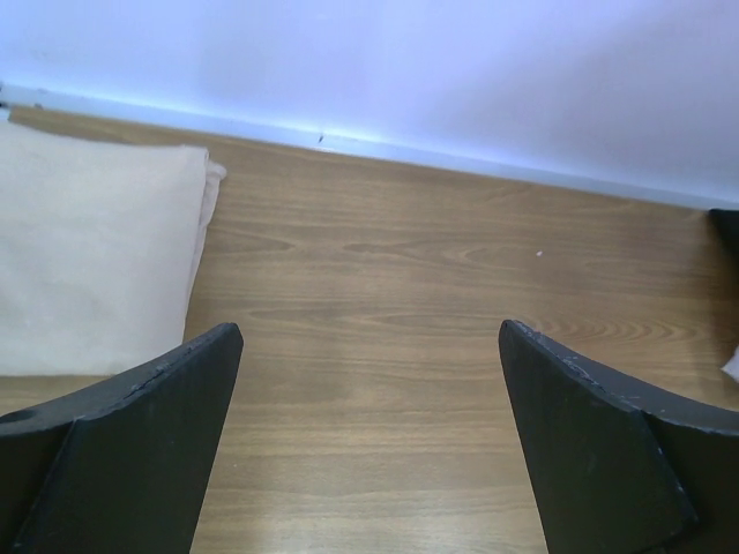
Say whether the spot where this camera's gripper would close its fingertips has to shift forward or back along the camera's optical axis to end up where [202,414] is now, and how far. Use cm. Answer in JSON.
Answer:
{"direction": "back", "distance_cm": 3.3}

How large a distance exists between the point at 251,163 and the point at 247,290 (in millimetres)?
142

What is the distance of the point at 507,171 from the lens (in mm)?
553

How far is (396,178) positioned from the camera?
1.667 feet

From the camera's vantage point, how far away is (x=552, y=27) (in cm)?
39.0

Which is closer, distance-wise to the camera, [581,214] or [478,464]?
[478,464]

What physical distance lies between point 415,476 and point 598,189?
1.390ft

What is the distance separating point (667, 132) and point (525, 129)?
164mm

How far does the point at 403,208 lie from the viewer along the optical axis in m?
0.495

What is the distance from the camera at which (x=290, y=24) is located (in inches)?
15.43

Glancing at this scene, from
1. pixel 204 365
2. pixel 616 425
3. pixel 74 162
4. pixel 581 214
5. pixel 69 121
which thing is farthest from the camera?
pixel 581 214

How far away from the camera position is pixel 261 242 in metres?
0.442

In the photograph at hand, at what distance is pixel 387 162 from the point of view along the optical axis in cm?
51.4

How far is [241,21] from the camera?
390 millimetres

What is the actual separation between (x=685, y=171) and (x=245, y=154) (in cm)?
54.7

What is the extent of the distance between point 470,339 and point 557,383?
35.6cm

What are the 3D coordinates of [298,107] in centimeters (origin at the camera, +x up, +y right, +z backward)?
(17.9, -7.9, -48.6)

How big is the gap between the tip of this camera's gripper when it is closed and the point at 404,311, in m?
0.302

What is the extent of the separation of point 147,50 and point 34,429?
1.490 ft

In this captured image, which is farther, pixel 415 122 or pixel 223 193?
pixel 415 122

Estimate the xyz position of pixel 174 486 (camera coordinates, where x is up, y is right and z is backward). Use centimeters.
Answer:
(-4.8, -4.4, -10.1)

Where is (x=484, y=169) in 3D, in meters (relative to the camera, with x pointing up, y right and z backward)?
(0.128, 0.136, -0.546)

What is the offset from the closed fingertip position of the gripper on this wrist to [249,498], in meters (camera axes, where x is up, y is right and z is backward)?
(-0.162, -0.096, -0.208)

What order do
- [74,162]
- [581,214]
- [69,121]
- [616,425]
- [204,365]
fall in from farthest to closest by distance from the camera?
[581,214], [69,121], [74,162], [204,365], [616,425]

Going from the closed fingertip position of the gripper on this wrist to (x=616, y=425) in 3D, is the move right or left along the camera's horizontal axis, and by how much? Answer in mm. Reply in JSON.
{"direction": "right", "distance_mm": 45}

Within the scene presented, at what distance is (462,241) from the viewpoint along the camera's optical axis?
496 millimetres

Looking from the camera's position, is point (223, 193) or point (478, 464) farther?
point (223, 193)
